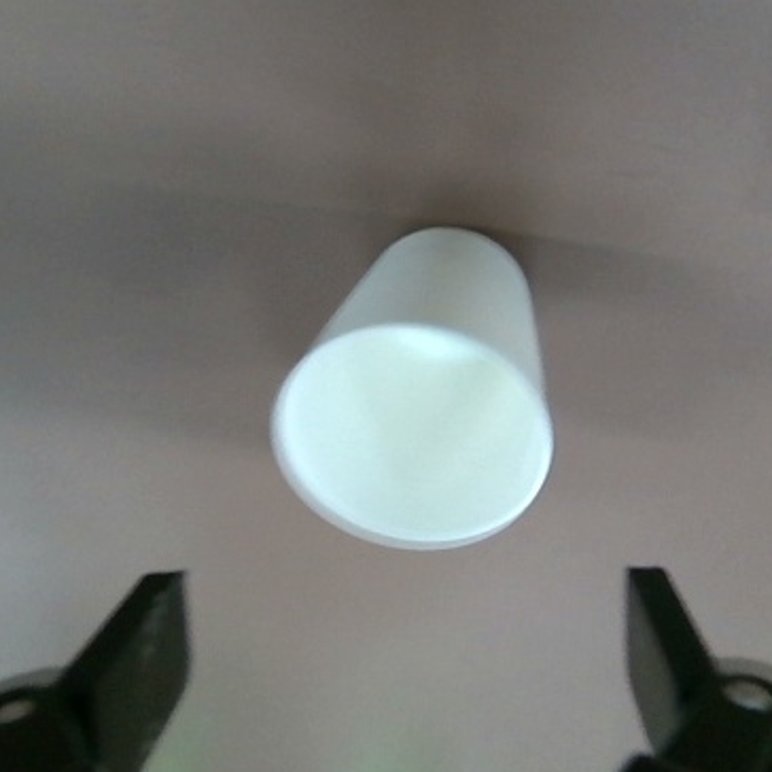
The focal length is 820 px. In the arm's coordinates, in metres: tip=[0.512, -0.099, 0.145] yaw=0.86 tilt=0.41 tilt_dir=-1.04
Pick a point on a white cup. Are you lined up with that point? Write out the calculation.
White cup: at (401, 476)
Going straight down, the gripper lands at: (479, 269)
Gap right in the picture ≈ -0.016 m
Gap up in the picture ≈ -0.039 m
Picture right, in the arm's axes = (cos(yaw), sin(yaw)) = (cos(0.86), sin(0.86)) = (0.652, 0.758)
Picture up, in the arm's axes = (-sin(yaw), cos(yaw)) = (-0.758, 0.652)
Move = gap right × picture right + gap up × picture up = -0.016 × (0.652, 0.758) + (-0.039) × (-0.758, 0.652) = (0.019, -0.038) m
Goal = tip + move = (0.512, -0.099) + (0.019, -0.038) = (0.531, -0.137) m
Distance to move = √(0.019² + (-0.038)²) = 0.042 m
Lined up (within 0.02 m)? 0.042 ≥ 0.02, so no
